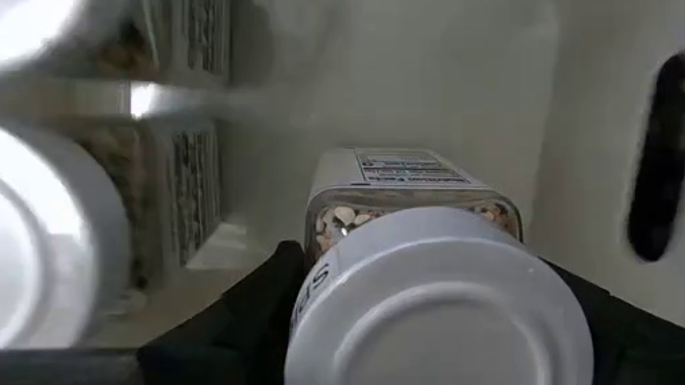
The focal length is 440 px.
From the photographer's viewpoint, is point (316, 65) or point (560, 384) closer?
point (560, 384)

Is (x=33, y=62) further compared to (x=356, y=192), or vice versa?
(x=356, y=192)

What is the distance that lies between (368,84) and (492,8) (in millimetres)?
59

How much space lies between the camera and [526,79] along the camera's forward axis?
0.18 meters

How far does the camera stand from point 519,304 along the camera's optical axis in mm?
60

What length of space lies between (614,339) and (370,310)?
34 millimetres

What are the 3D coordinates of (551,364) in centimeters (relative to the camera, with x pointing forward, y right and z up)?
(6.2, 3.0, -2.5)

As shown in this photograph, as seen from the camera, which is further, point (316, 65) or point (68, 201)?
point (316, 65)

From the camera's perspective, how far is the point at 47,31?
0.06 metres

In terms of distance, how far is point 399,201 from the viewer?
0.283 feet

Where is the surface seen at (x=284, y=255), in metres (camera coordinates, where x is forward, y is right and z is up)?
(0.095, -0.012, -0.014)

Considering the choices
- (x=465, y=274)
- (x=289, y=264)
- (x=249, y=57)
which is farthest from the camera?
(x=249, y=57)

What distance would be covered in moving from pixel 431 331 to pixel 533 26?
159mm

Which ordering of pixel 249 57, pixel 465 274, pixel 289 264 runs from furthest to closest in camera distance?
1. pixel 249 57
2. pixel 289 264
3. pixel 465 274

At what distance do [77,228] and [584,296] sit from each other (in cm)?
8.2

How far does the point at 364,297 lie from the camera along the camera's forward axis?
0.06 meters

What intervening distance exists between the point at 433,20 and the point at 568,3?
0.06 metres

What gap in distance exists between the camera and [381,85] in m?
0.18

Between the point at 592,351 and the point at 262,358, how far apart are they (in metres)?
0.05

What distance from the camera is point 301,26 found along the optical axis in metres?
0.17

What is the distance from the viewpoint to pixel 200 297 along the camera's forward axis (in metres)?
0.18

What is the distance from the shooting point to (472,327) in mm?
61

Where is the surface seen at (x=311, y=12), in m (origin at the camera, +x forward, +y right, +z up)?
(0.171, -0.012, 0.070)
